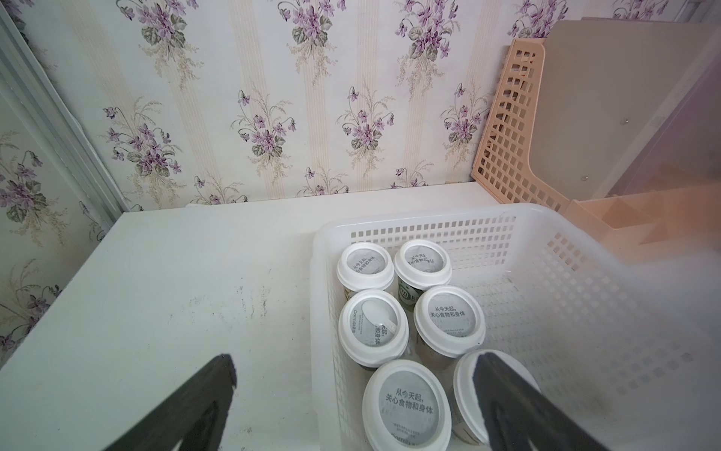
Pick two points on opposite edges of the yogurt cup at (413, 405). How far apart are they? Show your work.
True span ~ 6.9 cm
Edge pixels: (362, 405), (448, 405)
Apparent span = 448 - 362 = 86 px
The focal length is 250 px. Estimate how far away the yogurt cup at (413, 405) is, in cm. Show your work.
Distance = focal length * true span / apparent span = 250 * 6.9 / 86 = 20.1 cm
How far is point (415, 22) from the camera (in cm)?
46.3
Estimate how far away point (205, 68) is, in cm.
44.1
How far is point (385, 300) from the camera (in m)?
0.268
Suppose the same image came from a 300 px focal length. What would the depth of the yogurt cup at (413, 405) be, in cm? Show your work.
Distance = focal length * true span / apparent span = 300 * 6.9 / 86 = 24.1 cm
